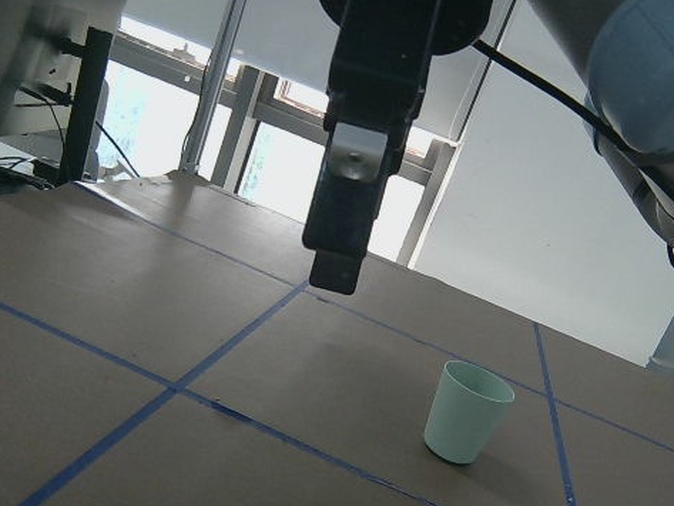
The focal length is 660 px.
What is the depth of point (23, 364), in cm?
55.8
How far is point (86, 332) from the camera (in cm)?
64.3
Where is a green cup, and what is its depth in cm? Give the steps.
Location: (472, 402)
Opposite edges: (441, 457), (485, 369)
Apparent size = sqrt((485 - 441)^2 + (457 - 369)^2) = 98 px
True size: about 10.3 cm
Distance from the camera = focal length * true size / apparent size = 660 * 10.3 / 98 = 69.4 cm
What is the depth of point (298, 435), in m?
0.612
